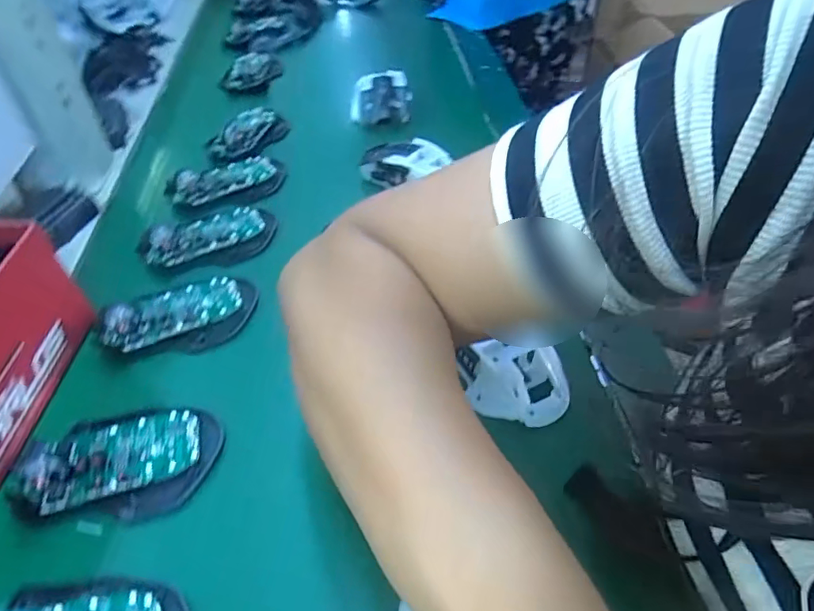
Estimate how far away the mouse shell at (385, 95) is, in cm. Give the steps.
Edges: (351, 99), (412, 99)
Physical size ≈ 7.0 cm
Size in pixels = 412 - 351 = 61 px
Focal length ≈ 530 px
Distance from the camera = focal length × physical size / size in pixels = 530 × 7.0 / 61 = 60.8 cm
